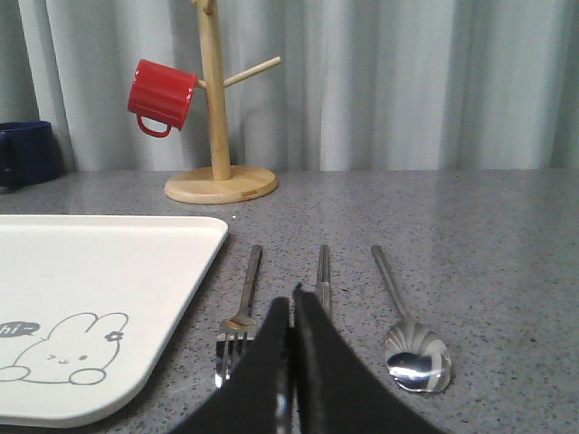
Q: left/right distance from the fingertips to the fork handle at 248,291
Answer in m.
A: I need to move sideways to line up with the fork handle at 248,291, and the move is 0.034 metres to the left.
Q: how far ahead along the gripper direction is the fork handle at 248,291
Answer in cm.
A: Looking down the gripper's axis, the fingertips are behind the fork handle at 248,291 by 19.6 centimetres.
